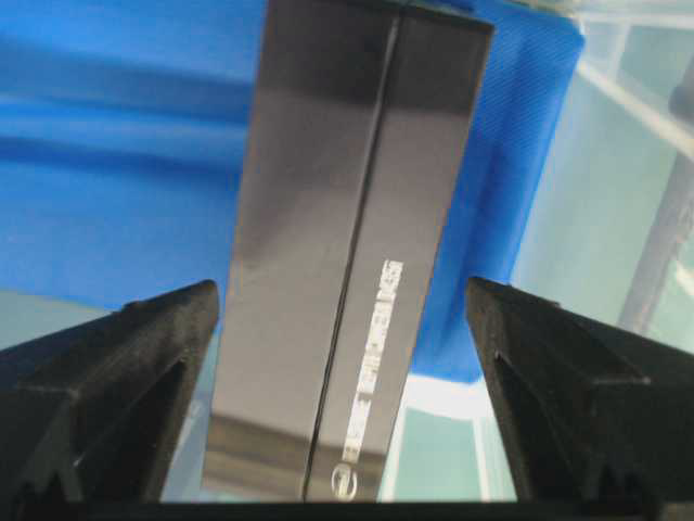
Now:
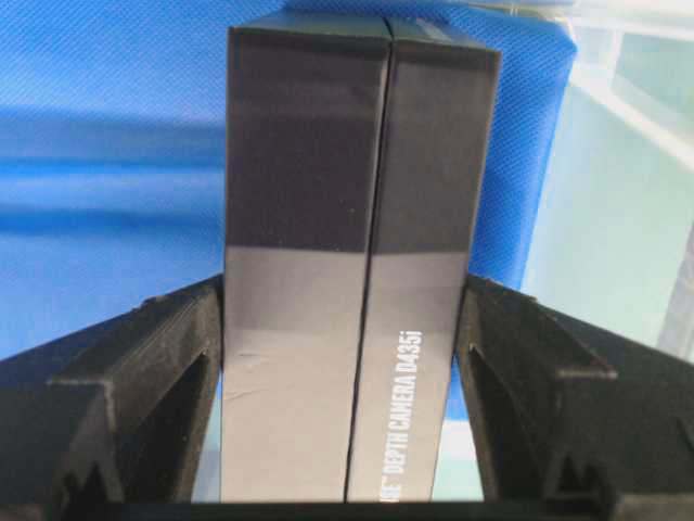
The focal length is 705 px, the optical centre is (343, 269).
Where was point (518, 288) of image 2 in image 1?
[512, 261]
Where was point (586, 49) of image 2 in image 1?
[594, 43]
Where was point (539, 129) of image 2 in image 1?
[545, 112]
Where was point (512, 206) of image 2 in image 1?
[513, 183]
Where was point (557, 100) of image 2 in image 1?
[564, 87]
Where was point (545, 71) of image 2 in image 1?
[555, 58]
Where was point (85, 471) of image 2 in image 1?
on the gripper
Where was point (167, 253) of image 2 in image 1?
[189, 199]
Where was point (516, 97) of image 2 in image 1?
[527, 80]
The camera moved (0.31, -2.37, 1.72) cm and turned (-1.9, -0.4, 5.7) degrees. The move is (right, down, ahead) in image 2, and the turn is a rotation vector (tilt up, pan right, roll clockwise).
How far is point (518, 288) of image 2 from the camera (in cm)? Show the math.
In image 1: (512, 261)
Lens distortion: small
Without the rotation = (512, 261) rotated by (1.9, 0.4, -5.7) degrees = (515, 221)
Parallax in y = 221 - 288 = -67 px
Pixels from centre = 221 - 269 = -48 px
Depth = (focal length * move down - pixels from centre * move ahead) / parallax = (705 * (-2.37) - (-48) * 1.72) / (-67) = (-1670.85 - (-82.56)) / (-67) = -1588.29 / (-67) = 23.7 cm
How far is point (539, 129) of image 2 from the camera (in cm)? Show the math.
In image 1: (545, 112)
Lens distortion: small
Without the rotation = (545, 112) rotated by (1.9, 0.4, -5.7) degrees = (534, 67)
Parallax in y = 67 - 129 = -62 px
Pixels from centre = 67 - 269 = -202 px
Depth = (focal length * move down - pixels from centre * move ahead) / parallax = (705 * (-2.37) - (-202) * 1.72) / (-62) = (-1670.85 - (-347.44)) / (-62) = -1323.41 / (-62) = 21.3 cm
